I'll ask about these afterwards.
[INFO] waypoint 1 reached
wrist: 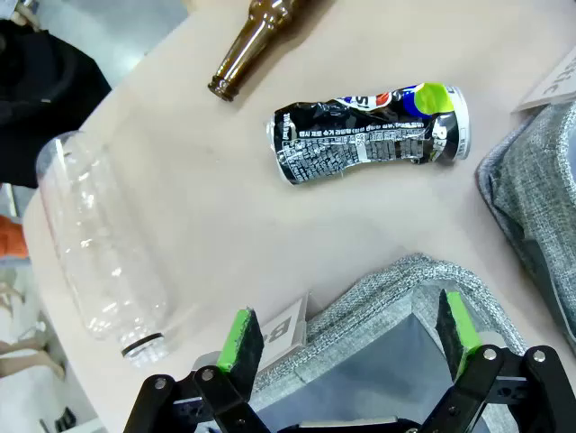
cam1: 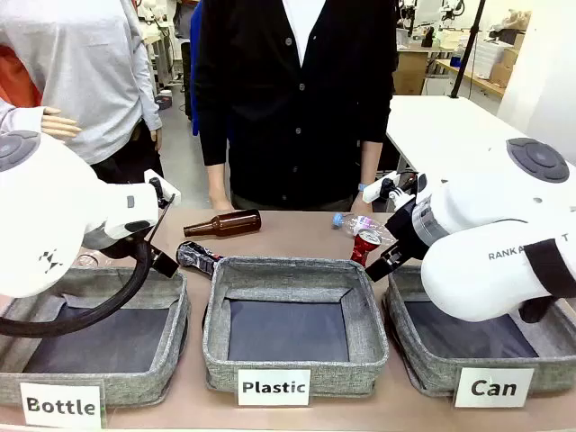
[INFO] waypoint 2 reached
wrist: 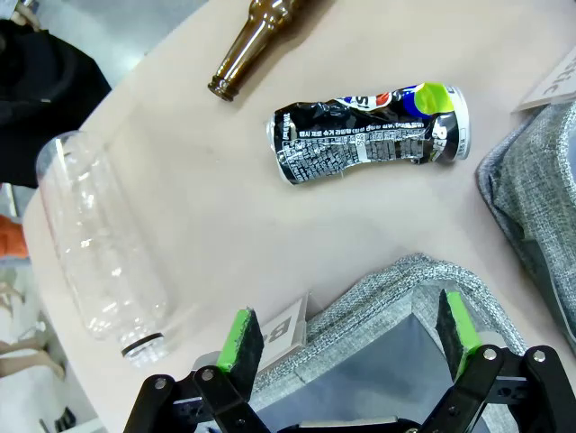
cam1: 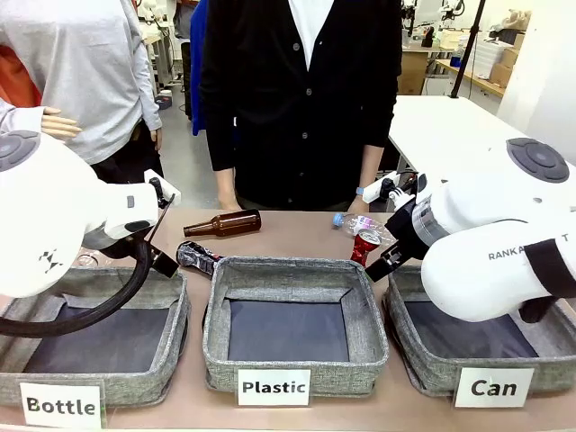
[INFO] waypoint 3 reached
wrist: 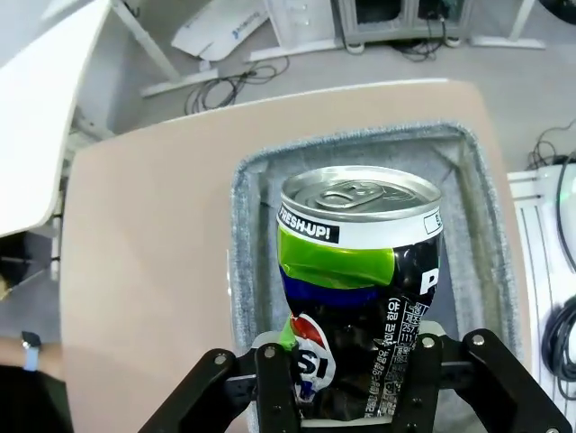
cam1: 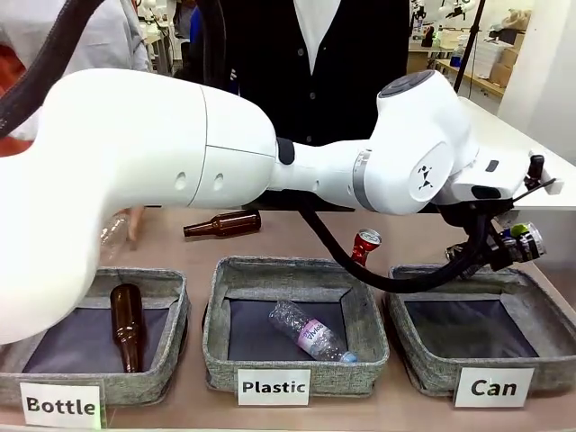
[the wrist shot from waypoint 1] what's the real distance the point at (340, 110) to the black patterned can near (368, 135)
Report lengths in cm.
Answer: 2.7
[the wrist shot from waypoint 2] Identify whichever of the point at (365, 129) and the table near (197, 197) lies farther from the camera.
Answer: table near (197, 197)
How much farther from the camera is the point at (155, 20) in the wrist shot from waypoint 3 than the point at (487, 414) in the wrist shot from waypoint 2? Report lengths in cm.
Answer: 158.4
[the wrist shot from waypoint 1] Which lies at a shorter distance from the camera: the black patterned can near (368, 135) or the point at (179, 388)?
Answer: point at (179, 388)
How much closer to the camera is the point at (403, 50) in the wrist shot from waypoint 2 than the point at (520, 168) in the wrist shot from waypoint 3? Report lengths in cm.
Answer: 84.9
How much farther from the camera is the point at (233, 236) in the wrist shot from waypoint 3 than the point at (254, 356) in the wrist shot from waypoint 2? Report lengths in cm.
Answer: 13.6
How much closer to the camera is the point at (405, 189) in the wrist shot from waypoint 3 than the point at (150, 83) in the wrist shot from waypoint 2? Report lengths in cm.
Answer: 21.5
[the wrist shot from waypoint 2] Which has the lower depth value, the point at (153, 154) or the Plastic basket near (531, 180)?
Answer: Plastic basket near (531, 180)
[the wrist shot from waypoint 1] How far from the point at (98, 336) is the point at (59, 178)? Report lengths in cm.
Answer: 14.8
